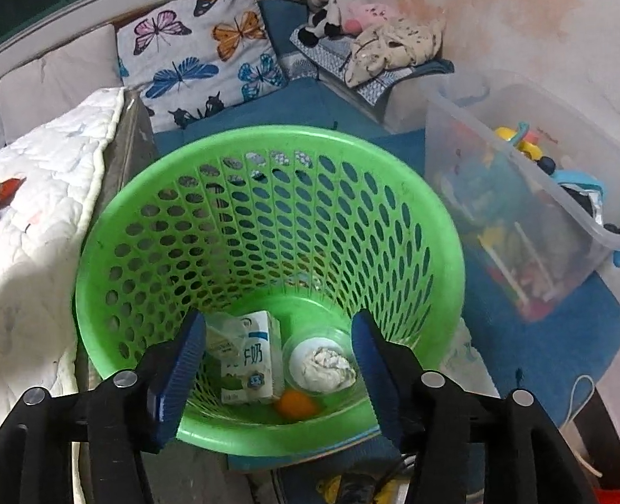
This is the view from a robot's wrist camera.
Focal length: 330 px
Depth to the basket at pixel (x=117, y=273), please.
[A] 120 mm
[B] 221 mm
B

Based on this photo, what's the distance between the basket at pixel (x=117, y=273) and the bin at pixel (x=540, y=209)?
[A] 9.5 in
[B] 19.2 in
B

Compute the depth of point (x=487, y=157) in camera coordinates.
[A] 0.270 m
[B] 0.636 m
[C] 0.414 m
C

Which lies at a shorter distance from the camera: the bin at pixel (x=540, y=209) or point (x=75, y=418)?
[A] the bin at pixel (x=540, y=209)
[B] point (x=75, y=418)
B

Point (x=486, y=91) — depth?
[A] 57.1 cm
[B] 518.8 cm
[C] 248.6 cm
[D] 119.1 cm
A

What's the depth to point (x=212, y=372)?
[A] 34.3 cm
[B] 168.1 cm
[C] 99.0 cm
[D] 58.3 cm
A

